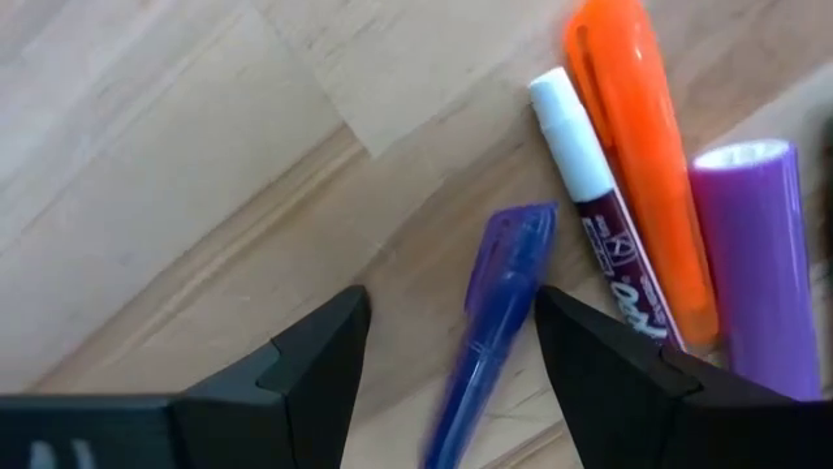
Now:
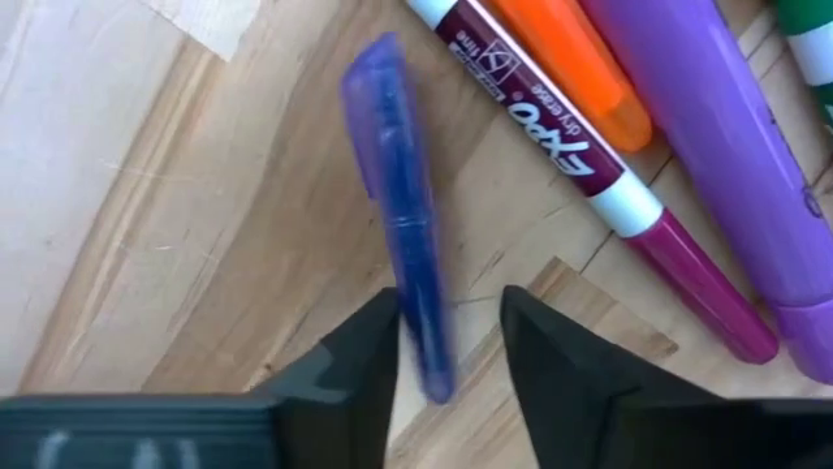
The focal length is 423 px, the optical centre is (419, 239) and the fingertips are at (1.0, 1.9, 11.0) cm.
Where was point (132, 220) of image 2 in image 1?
[222, 265]
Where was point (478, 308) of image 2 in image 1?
[513, 424]
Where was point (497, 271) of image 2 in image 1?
[542, 400]
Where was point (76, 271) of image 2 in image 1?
[144, 294]
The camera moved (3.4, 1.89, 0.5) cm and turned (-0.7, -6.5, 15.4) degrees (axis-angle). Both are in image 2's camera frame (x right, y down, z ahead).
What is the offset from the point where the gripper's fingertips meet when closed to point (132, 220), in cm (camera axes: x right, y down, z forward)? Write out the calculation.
Same point in image 1: (222, 265)
Lens distortion: small
With the camera's turn undone = (222, 265) rotated by (0.7, 6.5, -15.4) degrees = (290, 302)
Parallax in x = 290 - 132 = 158 px
Pixels from centre = 290 - 419 = -129 px
Depth = (focal length * move right - pixels from centre * move ahead) / parallax = (423 * 3.4 - (-129) * 0.5) / 158 = (1438.2 - (-64.5)) / 158 = 1502.7 / 158 = 9.5 cm
Right of the camera = (x - centre x) * depth / focal length = (132 - 419) * 9.5 / 423 = -6.4 cm
Down from the camera = (y - centre y) * depth / focal length = (220 - 239) * 9.5 / 423 = -0.4 cm
Offset = (right, down, depth) - fingertips = (-6.4, -0.4, 9.5) - (1.0, 1.9, 11.0) = (-7.4, -2.3, -1.5) cm
Is that point where the fingertips would close? no
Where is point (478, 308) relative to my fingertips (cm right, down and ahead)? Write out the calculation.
Same point in image 1: (513, 424)
Lens distortion: small
With the camera's turn undone = (513, 424) rotated by (0.7, 6.5, -15.4) degrees = (611, 386)
Parallax in x = 611 - 478 = 133 px
Pixels from centre = 611 - 419 = 192 px
Depth = (focal length * move right - pixels from centre * move ahead) / parallax = (423 * 3.4 - 192 * 0.5) / 133 = (1438.2 - 96) / 133 = 1342.2 / 133 = 10.1 cm
Right of the camera = (x - centre x) * depth / focal length = (478 - 419) * 10.1 / 423 = 1.4 cm
Down from the camera = (y - centre y) * depth / focal length = (308 - 239) * 10.1 / 423 = 1.6 cm
Offset = (right, down, depth) - fingertips = (1.4, 1.6, 10.1) - (1.0, 1.9, 11.0) = (0.4, -0.3, -0.9) cm
Is that point where the fingertips would close? yes
